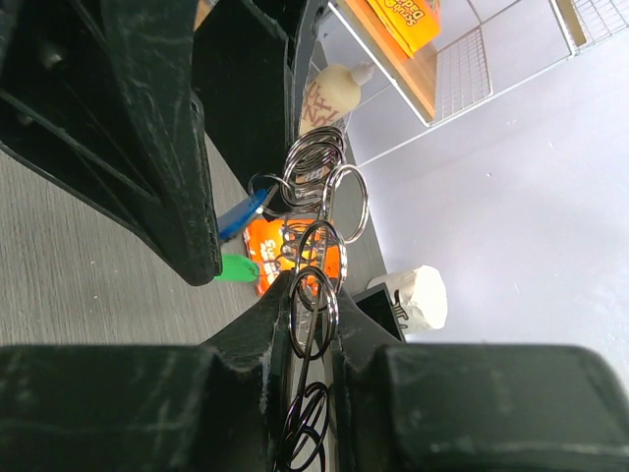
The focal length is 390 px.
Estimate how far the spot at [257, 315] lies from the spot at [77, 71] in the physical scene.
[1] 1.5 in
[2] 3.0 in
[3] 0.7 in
2
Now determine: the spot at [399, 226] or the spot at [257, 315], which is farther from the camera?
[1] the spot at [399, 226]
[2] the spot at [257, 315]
1
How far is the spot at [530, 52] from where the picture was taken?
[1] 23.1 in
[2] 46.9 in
1
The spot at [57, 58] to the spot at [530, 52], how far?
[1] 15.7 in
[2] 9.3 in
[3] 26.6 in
3
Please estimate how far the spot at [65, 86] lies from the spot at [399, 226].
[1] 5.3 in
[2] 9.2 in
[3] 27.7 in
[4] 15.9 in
3
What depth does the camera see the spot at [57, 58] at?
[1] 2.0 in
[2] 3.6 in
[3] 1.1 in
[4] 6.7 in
2
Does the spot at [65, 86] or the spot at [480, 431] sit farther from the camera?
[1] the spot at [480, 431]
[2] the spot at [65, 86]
2
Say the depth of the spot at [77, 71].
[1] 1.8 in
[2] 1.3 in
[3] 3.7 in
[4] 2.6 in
3
